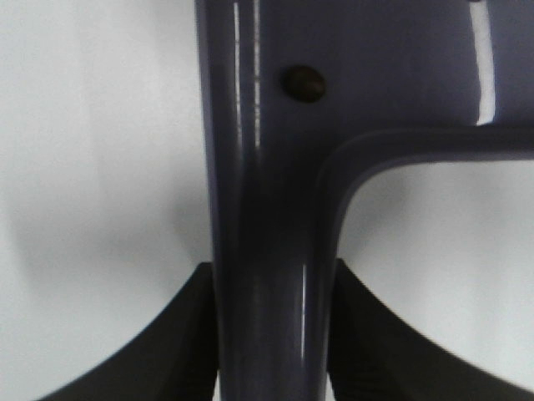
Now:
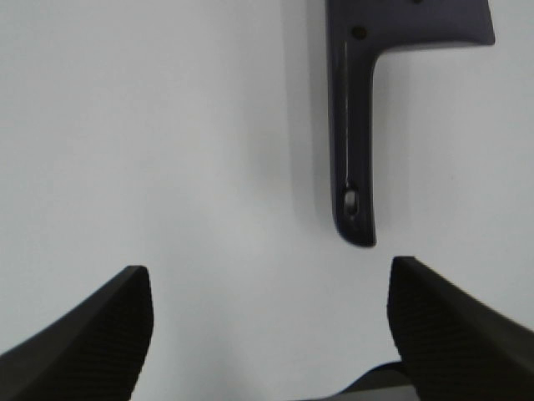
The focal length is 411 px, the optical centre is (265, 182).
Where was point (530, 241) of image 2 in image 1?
out of view
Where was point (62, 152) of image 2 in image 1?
out of view
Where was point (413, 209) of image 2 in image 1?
out of view
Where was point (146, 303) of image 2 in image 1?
on the gripper
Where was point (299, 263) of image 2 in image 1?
out of view
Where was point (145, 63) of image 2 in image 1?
out of view
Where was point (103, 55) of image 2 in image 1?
out of view
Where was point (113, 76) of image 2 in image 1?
out of view
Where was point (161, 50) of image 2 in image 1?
out of view
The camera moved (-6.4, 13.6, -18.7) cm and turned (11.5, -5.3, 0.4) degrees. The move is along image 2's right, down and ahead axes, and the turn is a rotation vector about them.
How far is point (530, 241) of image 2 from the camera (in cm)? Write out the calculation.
Match in image 1: out of view, so can't triangulate
Depth ≈ 30.0 cm
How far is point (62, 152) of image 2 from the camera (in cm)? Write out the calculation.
Match in image 1: out of view, so can't triangulate
Depth ≈ 31.6 cm
